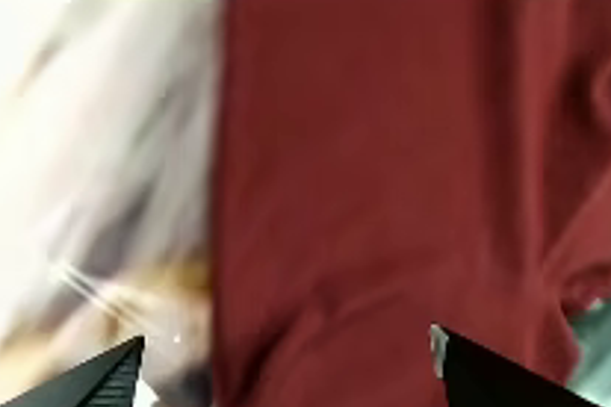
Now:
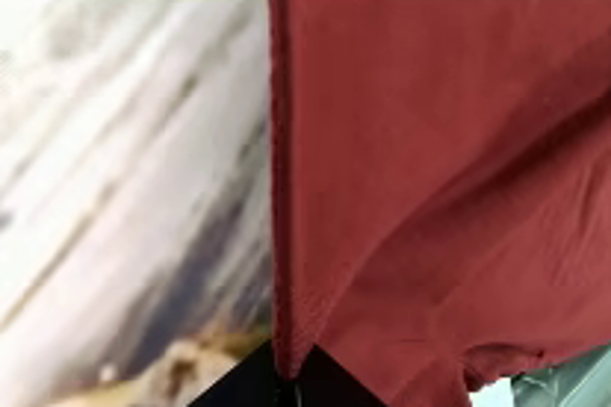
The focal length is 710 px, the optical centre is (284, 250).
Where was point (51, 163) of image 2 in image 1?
out of view
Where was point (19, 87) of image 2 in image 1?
out of view
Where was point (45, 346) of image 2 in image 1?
out of view
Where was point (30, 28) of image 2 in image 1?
out of view
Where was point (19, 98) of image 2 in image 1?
out of view
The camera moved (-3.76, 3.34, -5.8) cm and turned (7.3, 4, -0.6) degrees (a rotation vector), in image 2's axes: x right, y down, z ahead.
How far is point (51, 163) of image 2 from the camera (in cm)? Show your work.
Match in image 1: out of view, so can't triangulate
Depth by eye ≈ 20.1 cm
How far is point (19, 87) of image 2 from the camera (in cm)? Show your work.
Match in image 1: out of view, so can't triangulate
Depth by eye ≈ 18.8 cm
